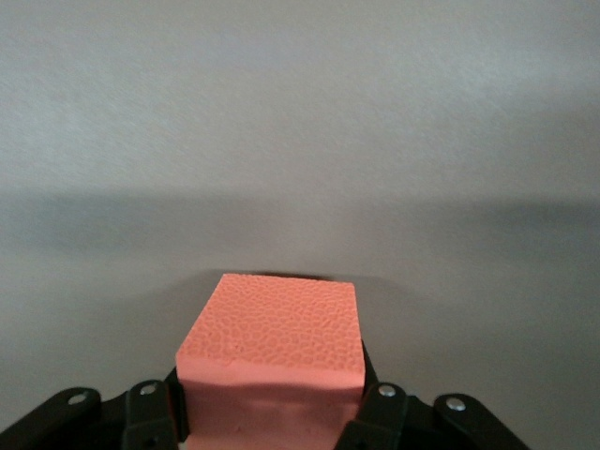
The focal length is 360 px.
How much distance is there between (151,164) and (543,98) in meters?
0.192

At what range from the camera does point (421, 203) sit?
0.591 ft

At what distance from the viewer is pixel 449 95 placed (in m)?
0.171

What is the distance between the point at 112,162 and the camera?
179mm

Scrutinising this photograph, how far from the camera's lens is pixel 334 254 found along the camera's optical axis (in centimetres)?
18.5

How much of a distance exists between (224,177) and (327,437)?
0.121 metres

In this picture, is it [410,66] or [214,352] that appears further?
[410,66]

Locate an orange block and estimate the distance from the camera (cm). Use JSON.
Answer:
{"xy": [272, 328], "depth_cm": 13.0}

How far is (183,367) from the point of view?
0.116 m

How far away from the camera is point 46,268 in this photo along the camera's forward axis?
0.618ft

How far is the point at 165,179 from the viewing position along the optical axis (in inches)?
7.10

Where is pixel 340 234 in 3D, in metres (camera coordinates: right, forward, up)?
(0.019, 0.183, -0.003)

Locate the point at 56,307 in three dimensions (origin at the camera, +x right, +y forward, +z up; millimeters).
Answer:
(-131, 192, -42)

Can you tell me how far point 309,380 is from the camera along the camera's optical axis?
0.372 feet

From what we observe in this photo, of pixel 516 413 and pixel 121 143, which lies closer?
pixel 121 143

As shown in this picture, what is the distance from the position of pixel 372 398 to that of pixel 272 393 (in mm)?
31

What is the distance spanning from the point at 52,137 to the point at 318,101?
13.2 centimetres

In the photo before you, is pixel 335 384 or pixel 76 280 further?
pixel 76 280
